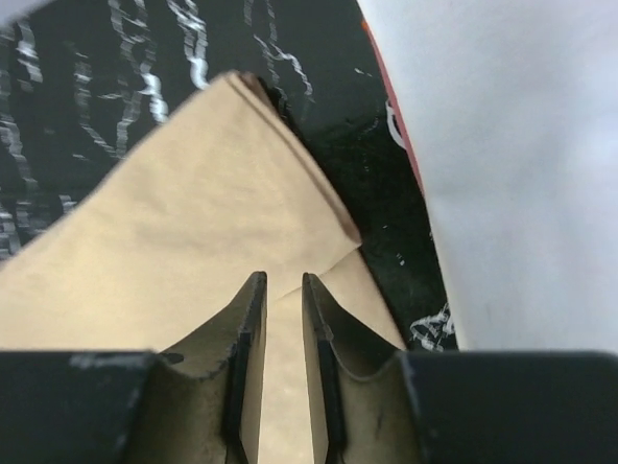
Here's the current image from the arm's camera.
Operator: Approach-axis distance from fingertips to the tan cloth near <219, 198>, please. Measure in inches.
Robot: The tan cloth near <219, 198>: 3.0 inches.
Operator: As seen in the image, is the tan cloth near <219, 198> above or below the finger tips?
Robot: The tan cloth near <219, 198> appears above the finger tips in the image.
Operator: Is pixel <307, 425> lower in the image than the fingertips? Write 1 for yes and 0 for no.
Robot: 1.
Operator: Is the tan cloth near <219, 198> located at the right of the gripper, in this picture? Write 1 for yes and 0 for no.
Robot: 0
